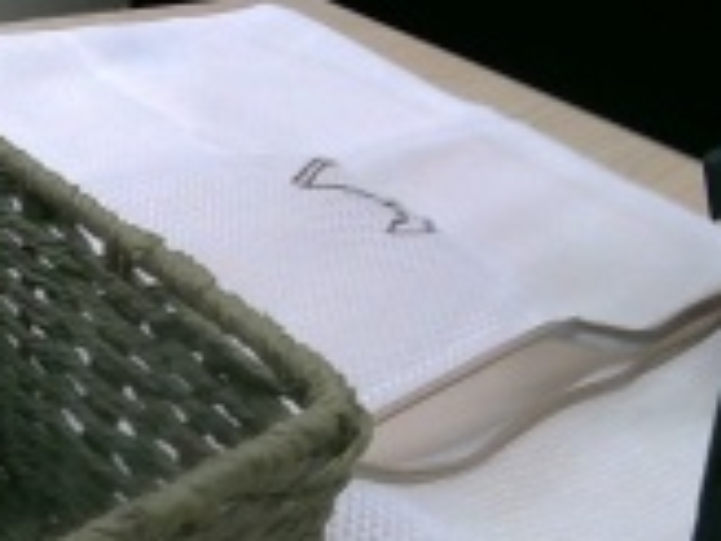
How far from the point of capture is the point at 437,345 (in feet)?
1.282

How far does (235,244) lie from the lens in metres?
0.417

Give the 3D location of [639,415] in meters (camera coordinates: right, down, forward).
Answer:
(0.104, 0.056, 0.388)

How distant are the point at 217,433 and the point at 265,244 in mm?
249

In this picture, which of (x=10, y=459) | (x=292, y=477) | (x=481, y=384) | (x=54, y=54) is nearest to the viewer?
(x=292, y=477)

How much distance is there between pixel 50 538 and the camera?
0.252 metres

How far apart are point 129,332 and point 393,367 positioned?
0.635 feet

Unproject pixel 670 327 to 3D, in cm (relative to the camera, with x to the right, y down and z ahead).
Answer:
(13.2, 2.6, 45.2)

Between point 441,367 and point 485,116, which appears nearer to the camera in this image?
point 441,367

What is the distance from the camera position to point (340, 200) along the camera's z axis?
18.83 inches

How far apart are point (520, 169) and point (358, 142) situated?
9.2 cm

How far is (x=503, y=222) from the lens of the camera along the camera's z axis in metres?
0.502

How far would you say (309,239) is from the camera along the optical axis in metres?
0.436

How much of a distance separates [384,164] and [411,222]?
0.062m

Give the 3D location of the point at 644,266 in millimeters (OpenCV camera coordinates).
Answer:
(133, -1, 496)

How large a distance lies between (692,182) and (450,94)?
0.153m

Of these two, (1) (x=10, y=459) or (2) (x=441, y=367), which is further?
(2) (x=441, y=367)

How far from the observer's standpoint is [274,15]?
2.288 ft

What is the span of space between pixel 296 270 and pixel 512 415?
108mm

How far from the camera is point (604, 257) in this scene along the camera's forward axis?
49.6 centimetres

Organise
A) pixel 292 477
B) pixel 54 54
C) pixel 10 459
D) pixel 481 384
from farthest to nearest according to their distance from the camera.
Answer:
1. pixel 54 54
2. pixel 481 384
3. pixel 10 459
4. pixel 292 477

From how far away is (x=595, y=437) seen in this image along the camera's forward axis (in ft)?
1.215

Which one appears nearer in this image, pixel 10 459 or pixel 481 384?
pixel 10 459
